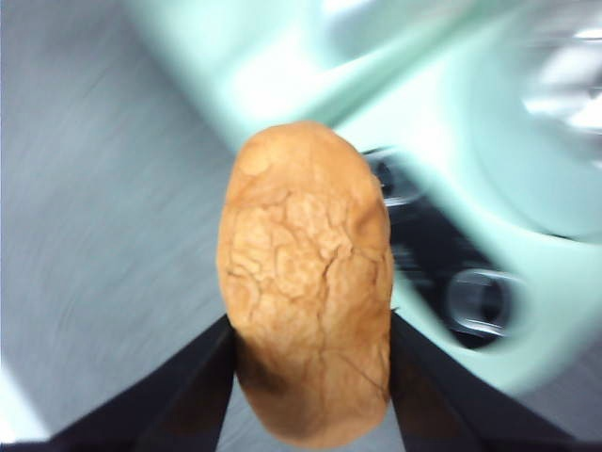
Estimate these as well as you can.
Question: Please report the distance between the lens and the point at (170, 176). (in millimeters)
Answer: Approximately 307 mm.

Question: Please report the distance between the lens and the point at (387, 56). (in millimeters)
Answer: Approximately 231 mm.

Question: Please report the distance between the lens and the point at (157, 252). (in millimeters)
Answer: Approximately 294 mm.

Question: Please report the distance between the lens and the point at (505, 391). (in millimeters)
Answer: Approximately 224 mm.

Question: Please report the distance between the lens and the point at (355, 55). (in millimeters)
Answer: Approximately 224 mm.

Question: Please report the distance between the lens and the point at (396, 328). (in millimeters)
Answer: Approximately 107 mm.

